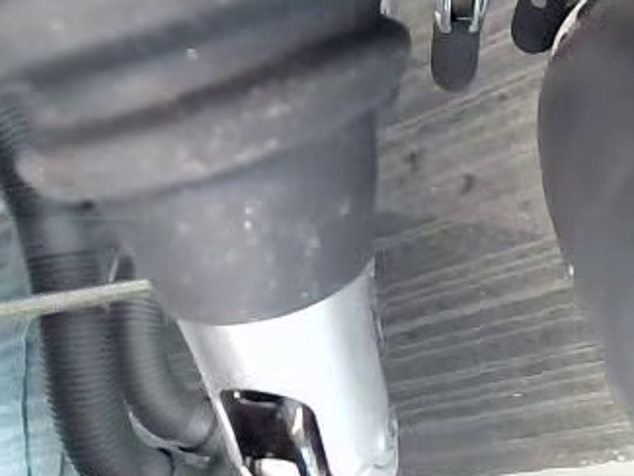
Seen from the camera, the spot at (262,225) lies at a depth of 58 mm.
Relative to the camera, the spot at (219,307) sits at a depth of 64 mm.
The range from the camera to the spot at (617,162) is 63 mm.
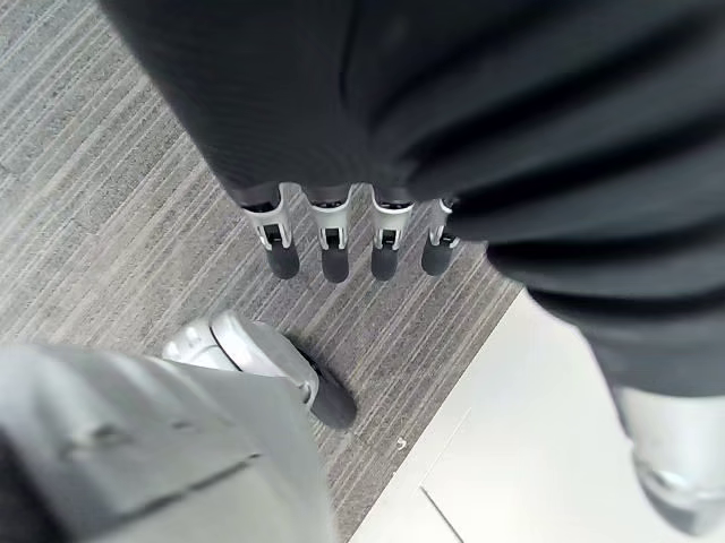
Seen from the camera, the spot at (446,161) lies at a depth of 62 mm.
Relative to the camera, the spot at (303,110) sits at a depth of 63 mm.
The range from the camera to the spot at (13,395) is 101 mm.
